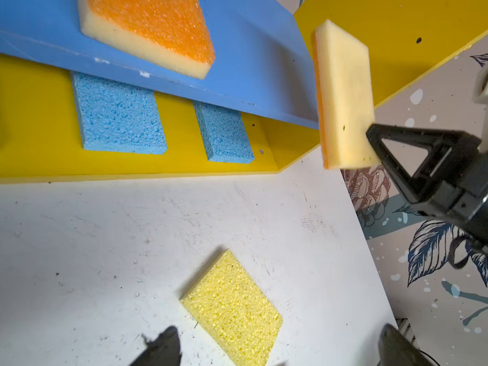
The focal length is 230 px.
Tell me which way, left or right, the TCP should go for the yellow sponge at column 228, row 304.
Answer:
left
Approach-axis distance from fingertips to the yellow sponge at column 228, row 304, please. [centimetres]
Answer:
about 12.9 cm
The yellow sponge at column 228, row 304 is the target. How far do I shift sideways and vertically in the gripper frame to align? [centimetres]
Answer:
left 5.5 cm, down 12.9 cm
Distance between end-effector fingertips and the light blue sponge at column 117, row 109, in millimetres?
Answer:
about 262 mm
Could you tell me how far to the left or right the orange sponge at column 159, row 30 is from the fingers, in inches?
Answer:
left 2.6 in
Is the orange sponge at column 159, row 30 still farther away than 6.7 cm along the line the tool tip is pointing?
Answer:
yep
